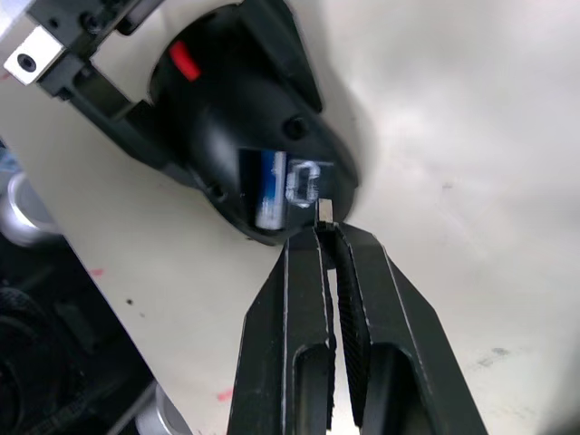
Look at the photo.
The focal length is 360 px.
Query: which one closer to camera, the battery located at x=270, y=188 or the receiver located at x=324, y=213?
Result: the receiver
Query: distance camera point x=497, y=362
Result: 16.4 centimetres
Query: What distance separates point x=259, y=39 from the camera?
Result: 13.2 centimetres
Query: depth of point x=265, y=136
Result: 13.9 centimetres
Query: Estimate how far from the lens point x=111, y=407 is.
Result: 34.0 centimetres
